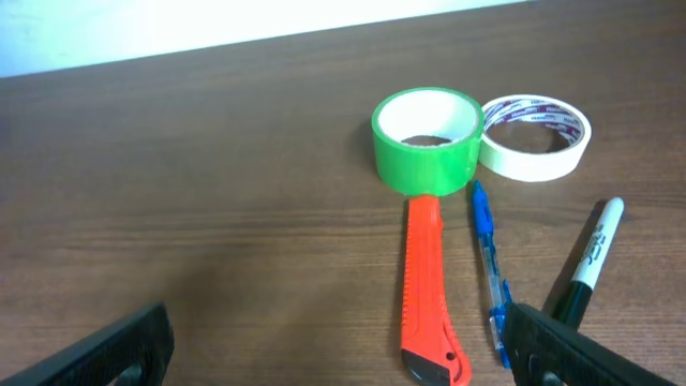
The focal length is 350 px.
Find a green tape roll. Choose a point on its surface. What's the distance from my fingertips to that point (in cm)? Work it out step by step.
Where the fingertips would meet: at (339, 319), depth ≈ 9.5 cm
Green tape roll: at (432, 112), depth ≈ 32.1 cm
Forward = object depth − fingertip depth = 32.1 − 9.5 = 22.6 cm
Right of the fingertips ≈ 8.6 cm
Down from the fingertips ≈ -10.9 cm
Distance = √(forward² + right² + down²) = √(22.6² + 8.6² + (-10.9)²) = 26.5 cm
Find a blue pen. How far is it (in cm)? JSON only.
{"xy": [498, 288], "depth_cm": 22.1}
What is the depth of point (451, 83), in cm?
40.3
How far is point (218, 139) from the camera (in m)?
0.396
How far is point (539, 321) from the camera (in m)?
0.080
